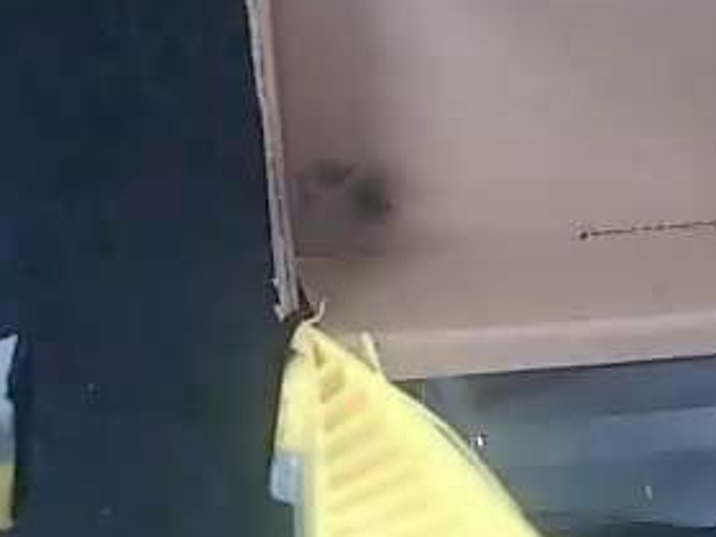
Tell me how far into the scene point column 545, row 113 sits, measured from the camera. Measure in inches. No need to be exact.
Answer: It's roughly 8 inches from the lens.
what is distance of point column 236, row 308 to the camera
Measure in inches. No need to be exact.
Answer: About 8 inches from the camera.
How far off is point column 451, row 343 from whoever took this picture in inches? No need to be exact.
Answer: Estimated at 6 inches.
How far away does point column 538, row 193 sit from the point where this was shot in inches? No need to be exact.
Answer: 8 inches from the camera.
